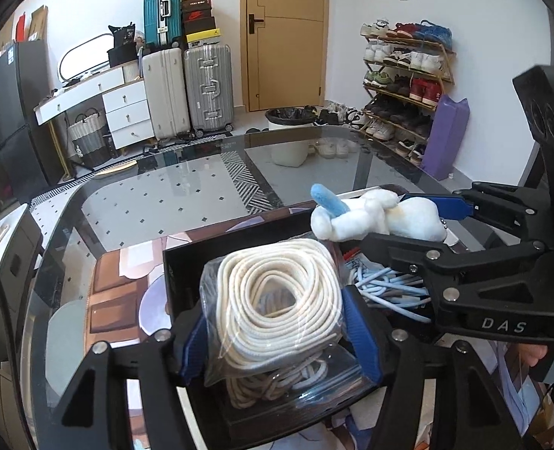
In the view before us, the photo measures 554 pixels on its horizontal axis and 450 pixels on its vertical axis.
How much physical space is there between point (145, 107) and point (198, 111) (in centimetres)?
41.8

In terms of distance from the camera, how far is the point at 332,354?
0.106 meters

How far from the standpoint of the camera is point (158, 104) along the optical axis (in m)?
1.378

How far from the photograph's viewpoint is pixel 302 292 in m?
0.112

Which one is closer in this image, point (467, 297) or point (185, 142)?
point (467, 297)

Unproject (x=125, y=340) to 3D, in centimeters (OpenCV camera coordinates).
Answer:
(-13.1, 9.9, 15.0)

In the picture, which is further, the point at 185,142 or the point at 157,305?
the point at 185,142

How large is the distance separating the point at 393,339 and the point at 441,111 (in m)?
1.445

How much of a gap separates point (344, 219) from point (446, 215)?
0.289 ft

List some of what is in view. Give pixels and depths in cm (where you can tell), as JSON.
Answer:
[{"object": "black box", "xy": [178, 276], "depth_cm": 13.6}, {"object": "bagged white rope coil", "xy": [280, 310]}]

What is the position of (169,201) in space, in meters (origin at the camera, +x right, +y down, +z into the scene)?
(-0.154, -0.034, 0.306)

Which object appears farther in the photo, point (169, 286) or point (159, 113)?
point (159, 113)

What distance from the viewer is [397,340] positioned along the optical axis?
68 millimetres

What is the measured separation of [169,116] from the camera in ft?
4.848

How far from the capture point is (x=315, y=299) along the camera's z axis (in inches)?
4.30

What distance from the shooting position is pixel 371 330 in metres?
0.076

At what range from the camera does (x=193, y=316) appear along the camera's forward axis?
0.285 ft

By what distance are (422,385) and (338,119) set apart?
6.837ft
